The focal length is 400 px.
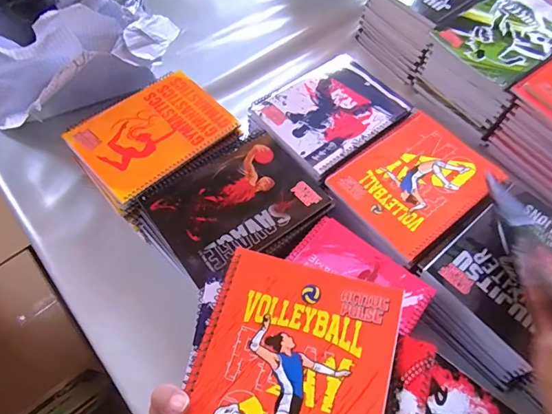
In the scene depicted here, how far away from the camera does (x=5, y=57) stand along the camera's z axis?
518mm

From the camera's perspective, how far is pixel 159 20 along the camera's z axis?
0.642 metres

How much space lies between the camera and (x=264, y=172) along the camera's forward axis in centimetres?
53.3

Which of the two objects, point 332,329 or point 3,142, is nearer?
point 332,329

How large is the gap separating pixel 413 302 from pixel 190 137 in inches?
14.01

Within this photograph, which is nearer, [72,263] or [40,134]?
[72,263]

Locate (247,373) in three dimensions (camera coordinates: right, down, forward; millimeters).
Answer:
(-23, 131, 316)

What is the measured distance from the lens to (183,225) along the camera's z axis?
49.2 cm

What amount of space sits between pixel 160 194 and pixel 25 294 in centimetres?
61.4

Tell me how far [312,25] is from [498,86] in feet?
1.265

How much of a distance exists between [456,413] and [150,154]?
465 millimetres

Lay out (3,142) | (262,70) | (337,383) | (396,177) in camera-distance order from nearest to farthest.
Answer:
(337,383) → (396,177) → (3,142) → (262,70)

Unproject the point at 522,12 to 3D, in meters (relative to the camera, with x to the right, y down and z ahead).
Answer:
(0.410, -0.324, 0.667)

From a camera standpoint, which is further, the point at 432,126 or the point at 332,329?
the point at 432,126

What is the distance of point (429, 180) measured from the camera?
0.536m

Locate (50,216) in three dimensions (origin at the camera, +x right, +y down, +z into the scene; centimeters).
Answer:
(-32.8, 1.4, 58.6)

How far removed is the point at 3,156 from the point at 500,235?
2.344ft

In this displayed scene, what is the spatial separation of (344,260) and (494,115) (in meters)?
0.362

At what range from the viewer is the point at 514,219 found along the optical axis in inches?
19.87

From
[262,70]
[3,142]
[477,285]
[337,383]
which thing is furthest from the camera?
[262,70]

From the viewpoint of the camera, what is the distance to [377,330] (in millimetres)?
318

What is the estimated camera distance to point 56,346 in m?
0.881

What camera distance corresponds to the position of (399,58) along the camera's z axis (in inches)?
28.76
